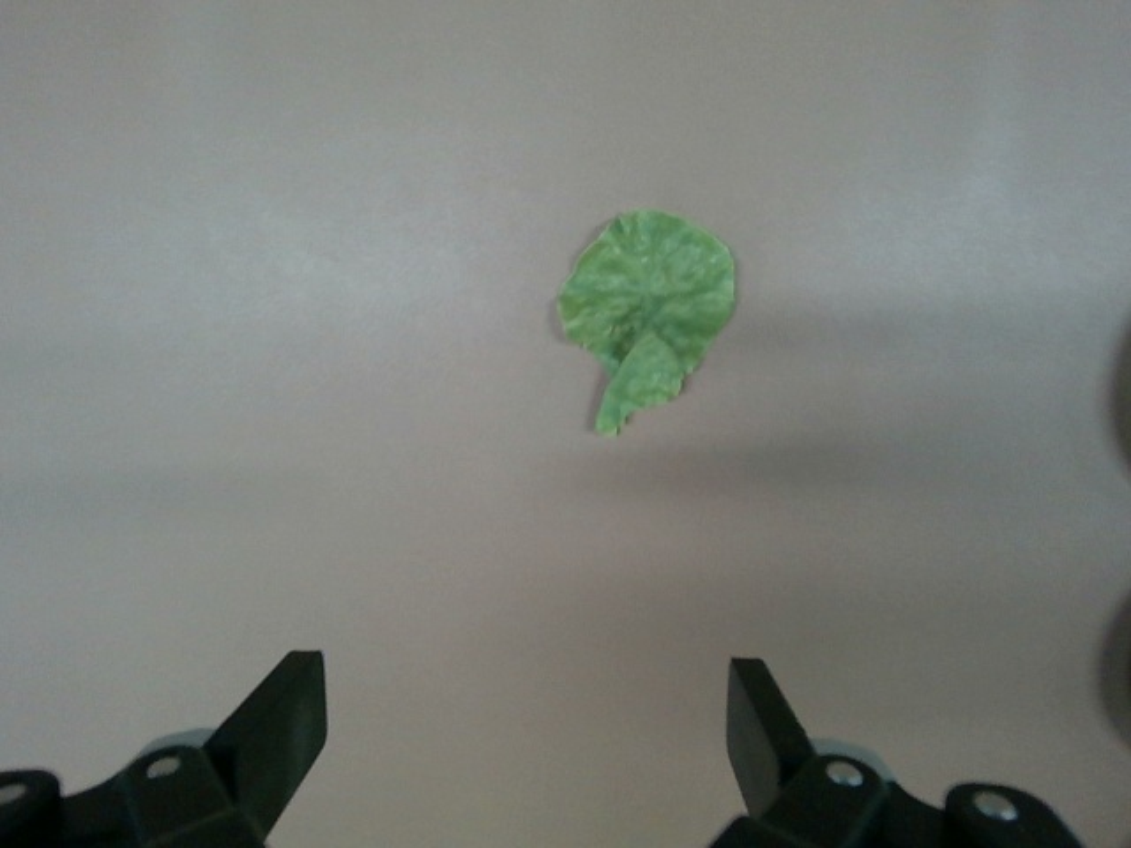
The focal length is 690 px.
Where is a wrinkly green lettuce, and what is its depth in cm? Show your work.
Location: (645, 299)
Endpoints: (569, 277), (699, 362)
Size in the image = sqrt((699 - 569)**2 + (362 - 277)**2) = 155 px
Physical size ~ 10.3 cm
Distance from the camera = focal length * physical size / size in the image = 690 * 10.3 / 155 = 45.9 cm
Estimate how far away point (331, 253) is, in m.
0.45
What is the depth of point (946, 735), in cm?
51.6
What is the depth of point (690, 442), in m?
0.48
